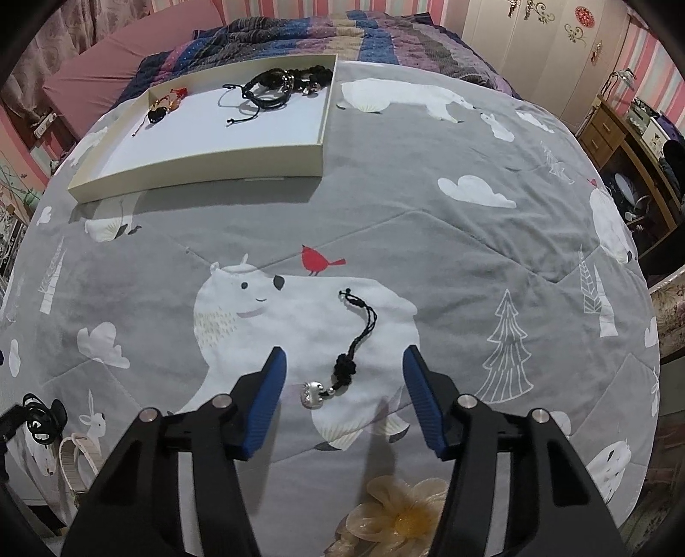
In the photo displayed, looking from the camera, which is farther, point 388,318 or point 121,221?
point 121,221

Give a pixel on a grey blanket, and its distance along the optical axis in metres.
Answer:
(450, 240), 0.185 metres

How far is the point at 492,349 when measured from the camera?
15.3 cm

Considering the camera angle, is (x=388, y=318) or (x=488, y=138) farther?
(x=488, y=138)

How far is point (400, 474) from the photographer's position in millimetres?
122

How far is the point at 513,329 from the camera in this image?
0.16m

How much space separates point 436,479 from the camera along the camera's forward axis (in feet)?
0.39

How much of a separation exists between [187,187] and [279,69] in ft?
0.65

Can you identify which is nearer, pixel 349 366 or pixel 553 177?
pixel 349 366

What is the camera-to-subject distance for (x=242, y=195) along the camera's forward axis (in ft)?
0.65

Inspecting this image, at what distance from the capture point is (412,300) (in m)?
0.17

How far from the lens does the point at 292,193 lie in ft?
0.65

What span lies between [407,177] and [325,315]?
13.7 cm

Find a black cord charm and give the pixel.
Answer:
(343, 369)

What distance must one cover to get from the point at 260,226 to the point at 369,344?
0.375 feet

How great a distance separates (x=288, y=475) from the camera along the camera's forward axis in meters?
0.12

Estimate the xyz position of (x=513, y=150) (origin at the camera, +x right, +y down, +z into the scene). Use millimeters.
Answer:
(204, -156, 238)

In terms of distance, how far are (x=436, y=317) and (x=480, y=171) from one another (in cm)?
16.2

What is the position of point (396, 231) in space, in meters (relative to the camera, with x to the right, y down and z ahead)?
(0.039, -0.036, 0.186)
